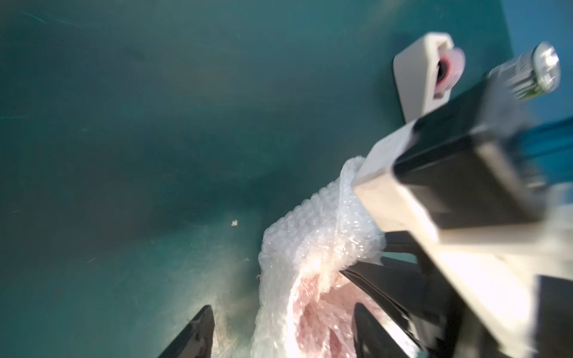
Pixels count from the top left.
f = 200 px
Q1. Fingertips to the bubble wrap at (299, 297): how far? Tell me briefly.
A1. Close to 6 cm.

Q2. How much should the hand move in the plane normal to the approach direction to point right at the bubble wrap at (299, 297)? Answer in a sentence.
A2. It's 1 cm right and 5 cm down.

